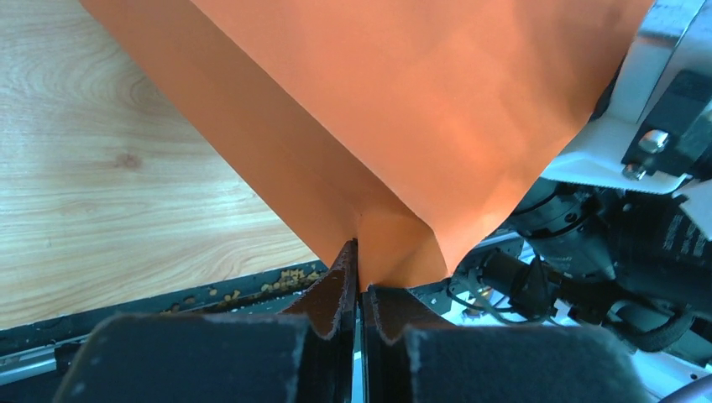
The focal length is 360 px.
[INFO] measured depth of point column 71, row 317: 27.9 cm
[INFO] measured depth of point column 427, row 251: 10.3 cm
[INFO] measured depth of point column 556, row 233: 18.8 cm
[INFO] measured depth of point column 102, row 37: 22.9 cm
[INFO] measured depth of point column 9, row 255: 23.7 cm
